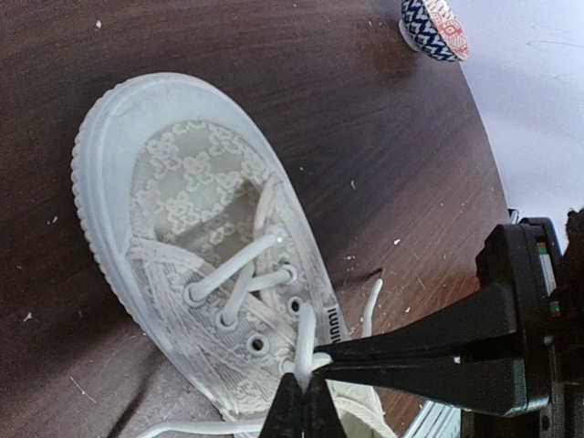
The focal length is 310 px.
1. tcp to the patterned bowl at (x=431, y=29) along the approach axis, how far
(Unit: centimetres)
26.5 centimetres
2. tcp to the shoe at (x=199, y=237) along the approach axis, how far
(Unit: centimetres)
4.9 centimetres
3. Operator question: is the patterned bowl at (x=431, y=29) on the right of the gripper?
yes
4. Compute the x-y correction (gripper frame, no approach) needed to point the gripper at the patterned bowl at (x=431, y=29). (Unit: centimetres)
right by 13.7 centimetres, then up by 17.3 centimetres
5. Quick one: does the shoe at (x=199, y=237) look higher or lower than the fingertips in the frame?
higher
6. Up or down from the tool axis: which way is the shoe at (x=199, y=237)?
up
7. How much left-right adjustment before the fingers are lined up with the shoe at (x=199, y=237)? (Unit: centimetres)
left by 4.4 centimetres
